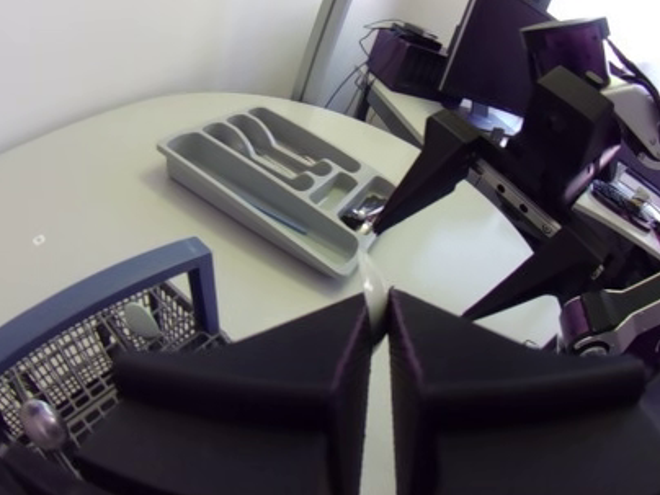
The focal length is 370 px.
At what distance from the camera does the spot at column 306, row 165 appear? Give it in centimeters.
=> 66.3
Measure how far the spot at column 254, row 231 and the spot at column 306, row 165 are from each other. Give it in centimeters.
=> 19.7
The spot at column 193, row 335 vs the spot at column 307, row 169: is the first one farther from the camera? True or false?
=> False.
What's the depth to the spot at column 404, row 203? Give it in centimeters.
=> 21.1
